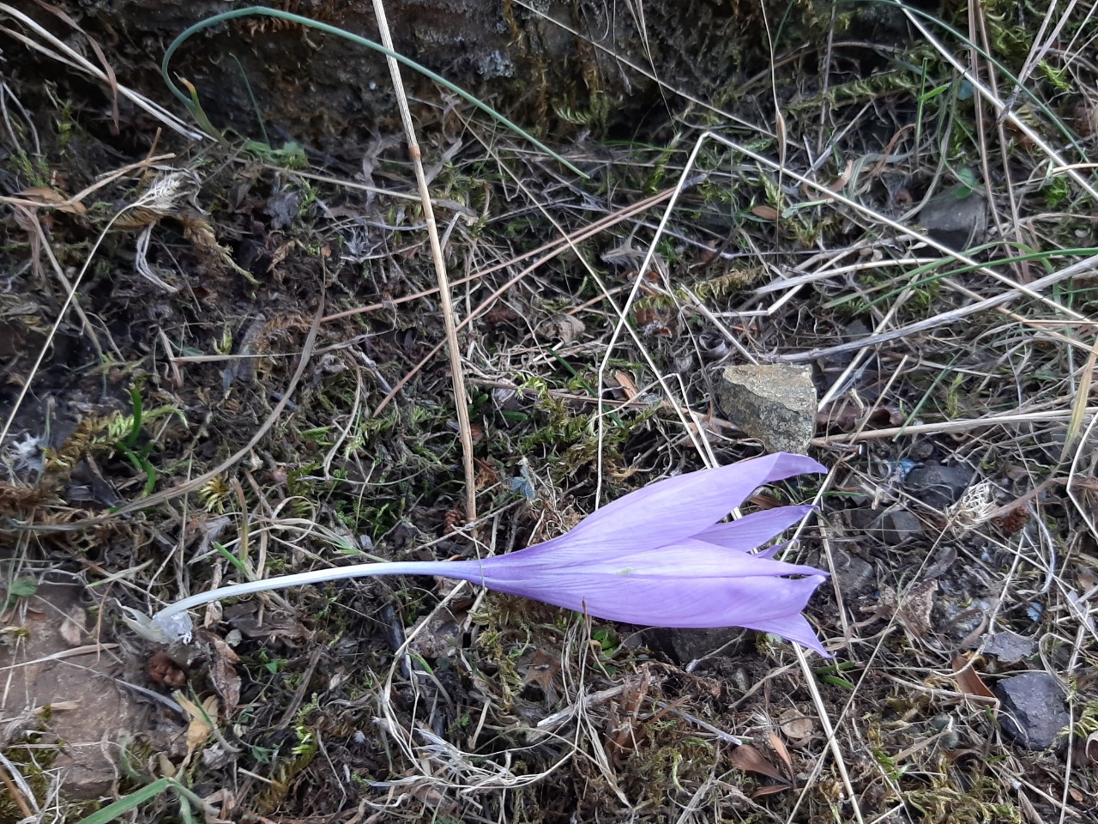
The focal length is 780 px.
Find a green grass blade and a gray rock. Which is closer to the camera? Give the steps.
Green grass blade: at (348, 35), depth ≈ 12.6 cm
Gray rock: at (771, 403), depth ≈ 14.9 cm
Comparison: 12.6 < 14.9
Closer to the camera: green grass blade
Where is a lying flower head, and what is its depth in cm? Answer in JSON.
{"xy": [638, 563], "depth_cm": 12.0}
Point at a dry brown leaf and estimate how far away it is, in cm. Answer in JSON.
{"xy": [226, 674], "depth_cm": 12.5}
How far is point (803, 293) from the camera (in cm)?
17.1
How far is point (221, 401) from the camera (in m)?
0.137
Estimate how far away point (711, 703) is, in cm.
13.6
